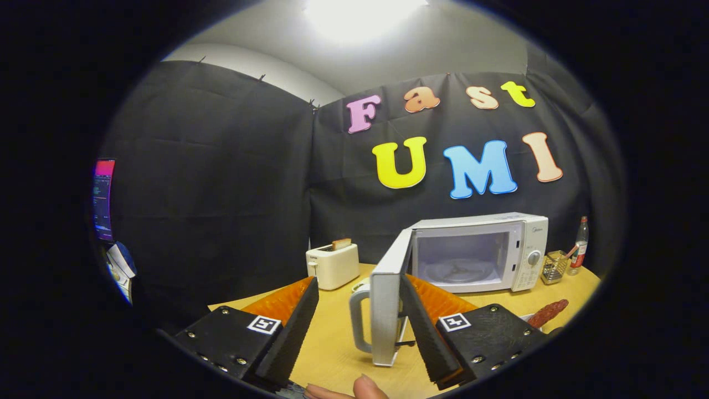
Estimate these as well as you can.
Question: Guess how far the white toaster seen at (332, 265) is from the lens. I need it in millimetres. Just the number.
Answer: 576

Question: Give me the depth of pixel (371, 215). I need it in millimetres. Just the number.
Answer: 981

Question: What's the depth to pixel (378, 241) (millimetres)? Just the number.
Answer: 951

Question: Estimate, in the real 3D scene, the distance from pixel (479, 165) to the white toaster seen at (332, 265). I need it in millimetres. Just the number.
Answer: 821

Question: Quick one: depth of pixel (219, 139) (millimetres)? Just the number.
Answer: 651

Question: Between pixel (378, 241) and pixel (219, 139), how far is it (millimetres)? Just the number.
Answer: 1049

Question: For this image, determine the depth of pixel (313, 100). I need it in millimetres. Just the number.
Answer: 1250

